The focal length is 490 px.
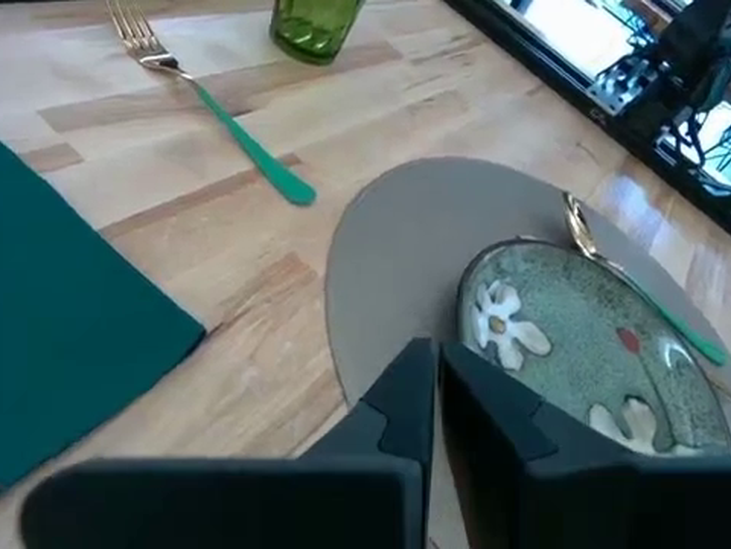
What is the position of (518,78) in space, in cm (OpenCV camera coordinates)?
(19.5, -24.9, 61.7)

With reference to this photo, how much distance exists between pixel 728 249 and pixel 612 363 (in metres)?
0.36

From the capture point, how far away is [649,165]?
0.62m

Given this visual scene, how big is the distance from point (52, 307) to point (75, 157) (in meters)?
0.10

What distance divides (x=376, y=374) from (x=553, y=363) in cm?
12.8

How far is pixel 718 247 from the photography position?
0.56 meters

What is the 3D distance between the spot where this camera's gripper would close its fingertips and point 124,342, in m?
0.18

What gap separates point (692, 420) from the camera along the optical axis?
1.091 ft

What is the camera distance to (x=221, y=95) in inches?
14.54

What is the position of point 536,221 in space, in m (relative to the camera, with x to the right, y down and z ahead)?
(0.155, -0.047, 0.436)

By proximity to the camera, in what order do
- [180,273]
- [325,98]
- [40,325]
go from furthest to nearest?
[325,98] > [180,273] > [40,325]

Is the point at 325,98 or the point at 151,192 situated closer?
the point at 151,192

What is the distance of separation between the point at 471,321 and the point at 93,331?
0.20 meters

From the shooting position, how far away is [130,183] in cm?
29.2

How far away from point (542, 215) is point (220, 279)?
0.990 feet

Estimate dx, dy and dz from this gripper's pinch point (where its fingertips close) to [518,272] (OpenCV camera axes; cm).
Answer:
(9.5, -2.2, 24.6)

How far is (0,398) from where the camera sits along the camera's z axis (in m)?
0.20

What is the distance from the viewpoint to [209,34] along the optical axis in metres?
0.41

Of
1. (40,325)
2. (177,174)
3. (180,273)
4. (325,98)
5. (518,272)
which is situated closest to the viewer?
(40,325)

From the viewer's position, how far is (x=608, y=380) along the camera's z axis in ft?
1.10

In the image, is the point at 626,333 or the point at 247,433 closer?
the point at 247,433

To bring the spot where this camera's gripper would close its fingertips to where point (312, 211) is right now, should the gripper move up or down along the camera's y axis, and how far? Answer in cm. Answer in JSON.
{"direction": "up", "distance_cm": 6.3}

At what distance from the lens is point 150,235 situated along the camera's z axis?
27.6cm

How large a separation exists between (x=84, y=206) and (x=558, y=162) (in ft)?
1.47

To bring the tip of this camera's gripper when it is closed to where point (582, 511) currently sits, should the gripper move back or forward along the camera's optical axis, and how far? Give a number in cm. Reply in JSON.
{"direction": "back", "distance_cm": 6.4}

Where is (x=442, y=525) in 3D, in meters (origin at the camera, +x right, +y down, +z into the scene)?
(0.039, 0.125, 0.242)

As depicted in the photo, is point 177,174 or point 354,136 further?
point 354,136
